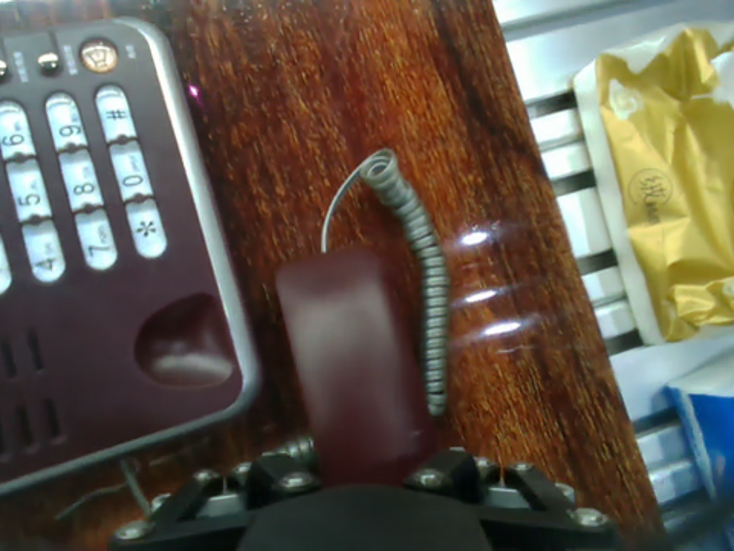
Q1. Need depth of point (389, 170) from the camera. Use millimeters.
A1. 287

Q2. Camera distance of point (262, 360) (millimeters)?
A2. 298

Q3. From the camera's point of view, how much farther is point (592, 28) than point (97, 130) (millimeters)?
A3. 73

Q4. How far off is point (308, 72) from whoever took this picture (millimeters)?
A4. 315

Q5. I'd like the distance from the camera to point (260, 25). Use millimeters.
A5. 314

Q6. the camera and point (334, 355) less than 120 millimeters apart? Reply YES or NO.
A6. NO

